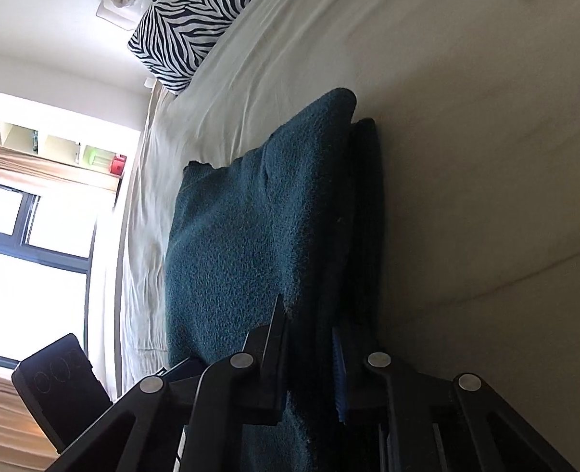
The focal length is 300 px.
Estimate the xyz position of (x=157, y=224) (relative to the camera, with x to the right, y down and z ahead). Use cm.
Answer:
(-26.5, -2.1, 55.4)

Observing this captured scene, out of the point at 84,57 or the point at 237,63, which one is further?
the point at 84,57

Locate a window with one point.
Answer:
(13, 272)

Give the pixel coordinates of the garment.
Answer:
(240, 243)

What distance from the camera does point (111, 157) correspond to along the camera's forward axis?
2.190m

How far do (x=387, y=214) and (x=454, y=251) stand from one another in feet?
0.144

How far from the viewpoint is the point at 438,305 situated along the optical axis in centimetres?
12.3

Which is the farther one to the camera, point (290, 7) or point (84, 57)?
point (84, 57)

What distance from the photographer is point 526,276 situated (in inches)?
3.64

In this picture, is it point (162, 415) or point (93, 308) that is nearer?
point (162, 415)

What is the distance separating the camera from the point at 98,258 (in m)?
2.159

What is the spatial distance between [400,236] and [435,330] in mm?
51

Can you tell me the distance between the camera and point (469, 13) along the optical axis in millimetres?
119

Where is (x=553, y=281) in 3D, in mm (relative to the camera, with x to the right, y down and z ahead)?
(104, 20, 83)

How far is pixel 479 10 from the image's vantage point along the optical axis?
0.372 ft

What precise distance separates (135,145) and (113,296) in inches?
46.50

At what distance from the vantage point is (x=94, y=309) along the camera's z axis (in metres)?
1.984

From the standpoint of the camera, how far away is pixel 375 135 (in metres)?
0.162

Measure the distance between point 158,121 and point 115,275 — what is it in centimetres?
98.6
